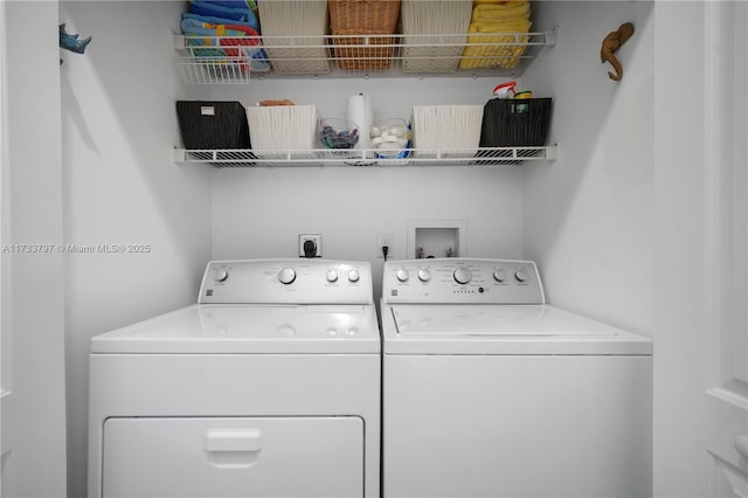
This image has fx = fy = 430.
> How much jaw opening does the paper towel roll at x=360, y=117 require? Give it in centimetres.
11 centimetres
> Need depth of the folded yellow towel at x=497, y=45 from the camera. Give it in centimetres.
172 centimetres
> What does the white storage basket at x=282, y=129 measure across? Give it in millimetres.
269 millimetres
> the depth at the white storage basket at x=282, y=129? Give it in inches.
68 inches
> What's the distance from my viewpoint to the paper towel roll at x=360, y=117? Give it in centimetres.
182 centimetres
